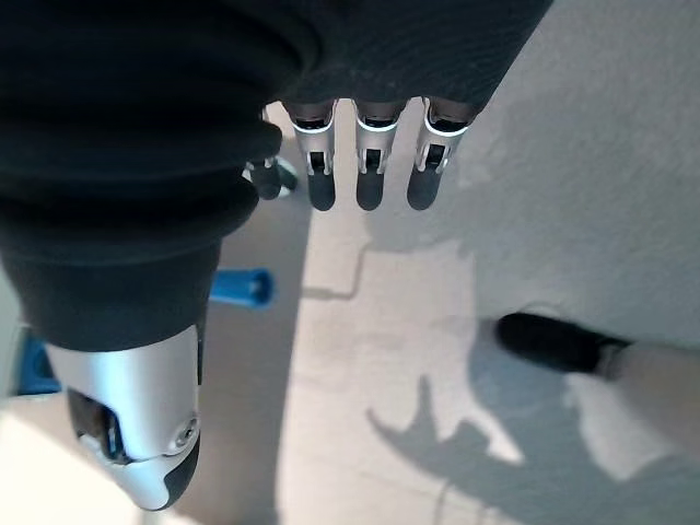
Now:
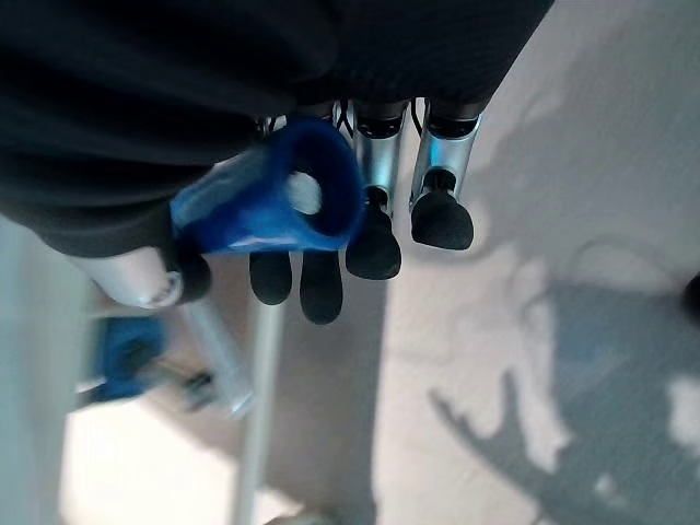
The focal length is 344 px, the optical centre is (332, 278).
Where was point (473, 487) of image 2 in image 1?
[360, 491]
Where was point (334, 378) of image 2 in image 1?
[247, 400]
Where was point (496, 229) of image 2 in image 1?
[381, 271]
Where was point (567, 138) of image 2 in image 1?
[431, 206]
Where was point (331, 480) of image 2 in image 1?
[239, 499]
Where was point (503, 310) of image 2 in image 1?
[386, 337]
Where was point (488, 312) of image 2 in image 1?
[375, 338]
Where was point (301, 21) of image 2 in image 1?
on the gripper
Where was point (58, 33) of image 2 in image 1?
on the gripper
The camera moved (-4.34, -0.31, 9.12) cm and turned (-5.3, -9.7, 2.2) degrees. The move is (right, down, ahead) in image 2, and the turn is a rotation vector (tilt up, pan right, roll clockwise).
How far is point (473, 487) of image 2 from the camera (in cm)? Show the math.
Same point in image 1: (360, 491)
Lens distortion: small
Corrected for the turn = (360, 491) rotated by (5.3, 9.7, -2.2) degrees = (425, 452)
Disparity in x = 425 − 473 = -48 px
Pixels from centre = 425 − 332 = 93 px
Depth = (focal length × move right − pixels from centre × move ahead) / disparity = (344 × (-4.34) − 93 × 9.12) / (-48) = (-1492.96 − 848.16) / (-48) = -2341.12 / (-48) = 48.8 cm
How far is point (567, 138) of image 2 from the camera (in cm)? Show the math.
Same point in image 1: (431, 206)
Lens distortion: small
Corrected for the turn = (431, 206) rotated by (5.3, 9.7, -2.2) degrees = (498, 161)
Disparity in x = 498 − 567 = -69 px
Pixels from centre = 498 − 332 = 166 px
Depth = (focal length × move right − pixels from centre × move ahead) / disparity = (344 × (-4.34) − 166 × 9.12) / (-69) = (-1492.96 − 1513.92) / (-69) = -3006.88 / (-69) = 43.6 cm
